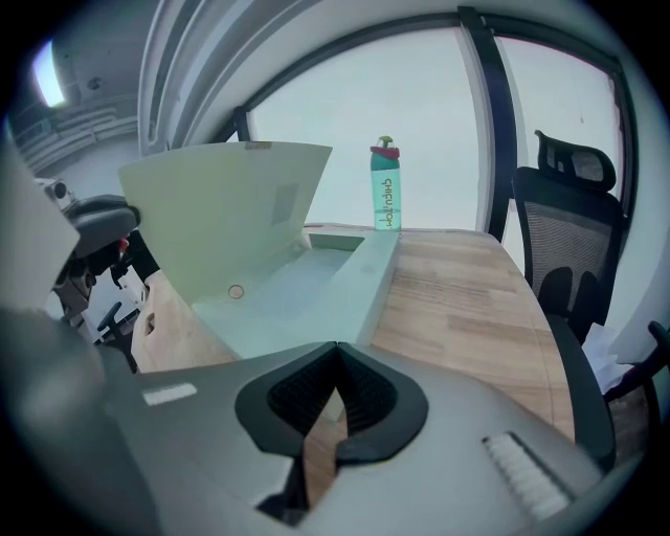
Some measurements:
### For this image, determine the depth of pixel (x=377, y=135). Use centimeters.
65.3 centimeters.

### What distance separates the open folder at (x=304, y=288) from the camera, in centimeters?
The camera is 25.8 centimeters from the open folder at (x=304, y=288).

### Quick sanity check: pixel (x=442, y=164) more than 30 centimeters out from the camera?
Yes.

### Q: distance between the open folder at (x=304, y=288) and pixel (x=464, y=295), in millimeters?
Roughly 257 millimeters.

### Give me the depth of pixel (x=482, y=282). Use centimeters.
21.6 centimeters, roughly.

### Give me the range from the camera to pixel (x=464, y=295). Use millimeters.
201 millimeters from the camera.

